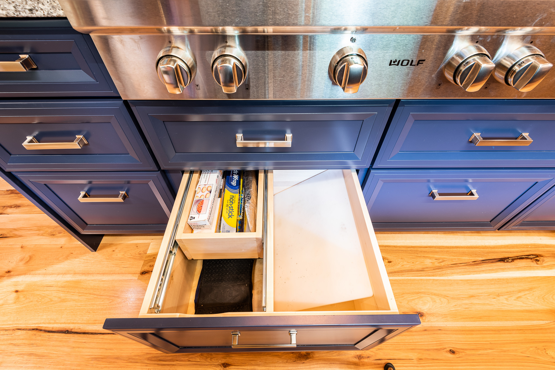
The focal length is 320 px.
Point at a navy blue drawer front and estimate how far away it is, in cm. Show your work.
Location: (262, 331)
Edge pixels: (102, 327), (418, 323)
Apparent size = √((418 − 102)² + (327 − 323)²) = 316 px
True size ≈ 53.7 cm
Distance from the camera = focal length × true size / apparent size = 320 × 53.7 / 316 = 54.4 cm
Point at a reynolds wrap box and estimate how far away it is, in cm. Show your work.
Location: (230, 201)
Edge pixels: (227, 232), (234, 169)
Apparent size = √((234 − 227)² + (232 − 169)²) = 63 px
True size ≈ 15.1 cm
Distance from the camera = focal length × true size / apparent size = 320 × 15.1 / 63 = 76.7 cm
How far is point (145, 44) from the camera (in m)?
0.505
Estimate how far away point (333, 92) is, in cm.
57.2
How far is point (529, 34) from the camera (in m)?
0.491
